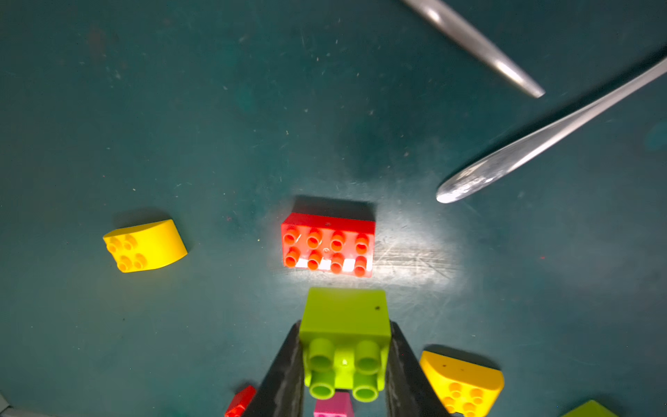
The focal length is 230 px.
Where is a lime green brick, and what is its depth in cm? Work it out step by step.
Location: (346, 330)
Endpoints: (301, 343), (389, 346)
Apparent size = sqrt((389 - 301)^2 + (346 - 343)^2) = 88 px
True size ≈ 3.1 cm
Distance from the camera = focal length * true size / apparent size = 230 * 3.1 / 88 = 8.1 cm
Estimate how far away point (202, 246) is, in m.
0.198
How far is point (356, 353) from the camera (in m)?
0.079
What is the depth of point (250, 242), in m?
0.188
